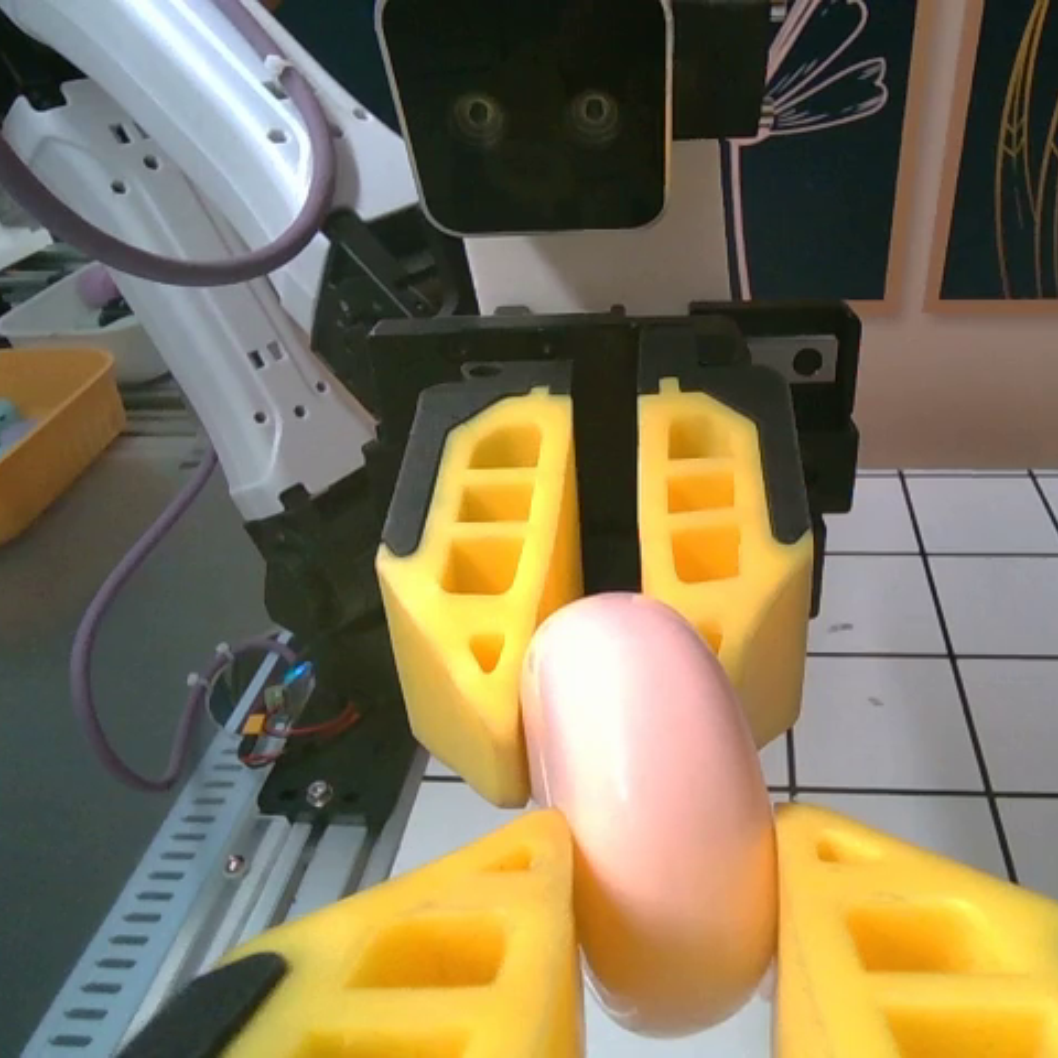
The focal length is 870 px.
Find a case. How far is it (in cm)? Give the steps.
Position in the image: (649, 818)
Endpoints: (574, 837), (761, 775)
Apparent size = sqrt((761 - 574)**2 + (837 - 775)**2) = 197 px
Physical size ~ 1.9 cm
Depth = focal length * physical size / apparent size = 870 * 1.9 / 197 = 8.4 cm
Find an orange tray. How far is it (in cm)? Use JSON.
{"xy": [20, 452], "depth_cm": 65.6}
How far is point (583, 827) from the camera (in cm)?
8.2
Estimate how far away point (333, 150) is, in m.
0.28
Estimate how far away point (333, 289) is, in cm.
27.1
